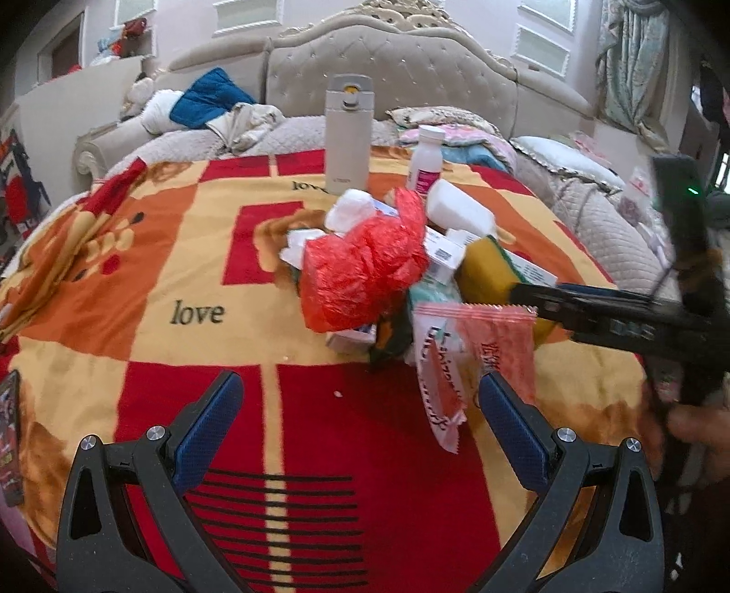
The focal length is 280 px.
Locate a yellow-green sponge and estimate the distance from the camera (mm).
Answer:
[488, 269], 197 mm

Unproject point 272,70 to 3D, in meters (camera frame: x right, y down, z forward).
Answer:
(-0.499, -1.273, 1.133)

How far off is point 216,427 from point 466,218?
0.288m

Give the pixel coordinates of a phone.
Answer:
[9,434]

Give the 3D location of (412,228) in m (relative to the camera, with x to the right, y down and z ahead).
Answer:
(0.036, -0.049, 0.190)

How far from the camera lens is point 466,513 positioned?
0.125m

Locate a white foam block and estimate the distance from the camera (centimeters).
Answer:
[461, 208], 28.1 centimeters

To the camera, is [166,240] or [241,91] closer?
[166,240]

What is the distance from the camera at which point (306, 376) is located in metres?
0.190

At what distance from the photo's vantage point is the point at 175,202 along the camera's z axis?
1.121 feet

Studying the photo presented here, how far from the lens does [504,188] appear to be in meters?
0.474

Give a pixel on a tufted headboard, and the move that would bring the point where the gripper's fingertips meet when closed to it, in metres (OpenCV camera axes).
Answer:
[388,73], offset (0.142, -1.199, 0.981)

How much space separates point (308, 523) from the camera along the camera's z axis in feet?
0.392

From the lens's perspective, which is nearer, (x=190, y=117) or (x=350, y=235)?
(x=350, y=235)

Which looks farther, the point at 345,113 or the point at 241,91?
the point at 241,91

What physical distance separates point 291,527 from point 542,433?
0.140 m

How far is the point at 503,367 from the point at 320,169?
424mm

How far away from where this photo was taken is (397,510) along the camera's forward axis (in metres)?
0.128

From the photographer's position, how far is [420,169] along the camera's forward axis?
369 millimetres

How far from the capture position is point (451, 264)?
0.217m

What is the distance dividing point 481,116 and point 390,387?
5.538 ft

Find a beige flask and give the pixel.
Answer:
(347, 137)

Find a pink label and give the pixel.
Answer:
(426, 182)
